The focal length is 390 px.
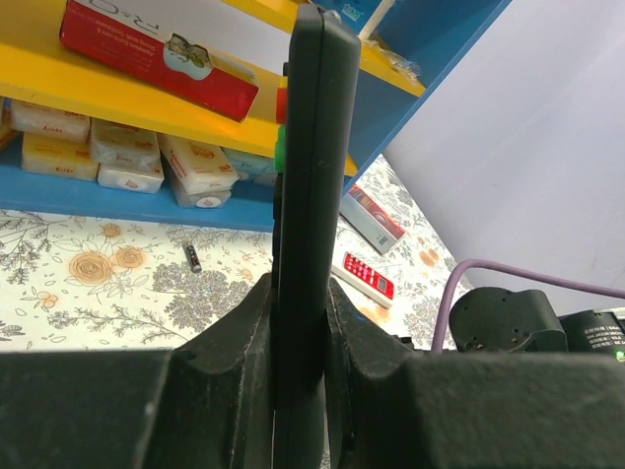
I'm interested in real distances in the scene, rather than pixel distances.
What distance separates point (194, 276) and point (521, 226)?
2.223 feet

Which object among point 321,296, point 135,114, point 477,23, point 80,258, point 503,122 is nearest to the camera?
point 321,296

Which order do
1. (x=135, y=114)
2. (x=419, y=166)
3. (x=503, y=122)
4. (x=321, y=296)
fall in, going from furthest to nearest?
(x=419, y=166)
(x=503, y=122)
(x=135, y=114)
(x=321, y=296)

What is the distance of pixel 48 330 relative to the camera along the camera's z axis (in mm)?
323

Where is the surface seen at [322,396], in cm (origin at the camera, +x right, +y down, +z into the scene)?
(0.3, 4.5, 10.7)

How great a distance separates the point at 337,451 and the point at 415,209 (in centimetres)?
88.0

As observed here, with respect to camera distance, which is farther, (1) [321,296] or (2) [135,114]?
(2) [135,114]

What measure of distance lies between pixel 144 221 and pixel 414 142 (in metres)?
0.760

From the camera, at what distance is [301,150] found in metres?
0.074

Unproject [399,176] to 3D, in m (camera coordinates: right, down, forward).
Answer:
(0.234, -0.155, 1.045)

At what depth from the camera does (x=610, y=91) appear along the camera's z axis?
69.7cm

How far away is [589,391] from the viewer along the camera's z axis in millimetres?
32

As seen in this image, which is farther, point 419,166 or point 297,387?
point 419,166

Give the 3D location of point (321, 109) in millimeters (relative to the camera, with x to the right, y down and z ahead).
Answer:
(2, -22, 70)

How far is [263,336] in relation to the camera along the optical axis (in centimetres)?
8.6

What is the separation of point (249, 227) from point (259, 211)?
3.6 cm

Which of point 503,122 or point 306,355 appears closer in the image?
point 306,355

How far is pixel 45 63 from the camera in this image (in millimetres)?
320

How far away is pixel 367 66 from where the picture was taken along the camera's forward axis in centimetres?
39.8

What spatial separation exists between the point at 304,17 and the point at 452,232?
919 millimetres

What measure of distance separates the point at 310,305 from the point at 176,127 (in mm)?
326

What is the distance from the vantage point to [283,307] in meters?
0.096

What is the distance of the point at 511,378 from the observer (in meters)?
0.033
